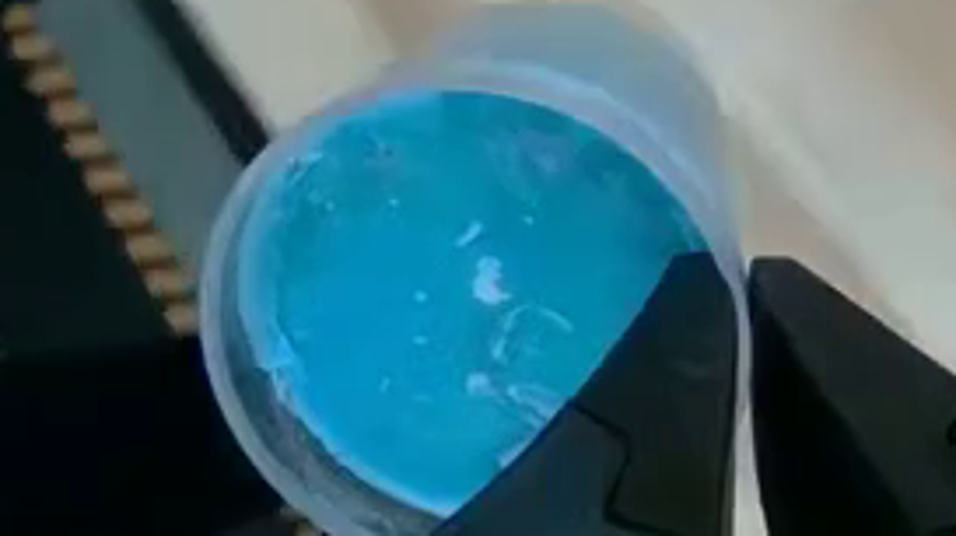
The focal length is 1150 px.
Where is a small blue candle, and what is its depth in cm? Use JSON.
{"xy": [467, 236], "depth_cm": 12.5}
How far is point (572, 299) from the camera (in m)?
0.124
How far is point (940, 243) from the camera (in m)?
0.289
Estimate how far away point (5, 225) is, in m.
1.829
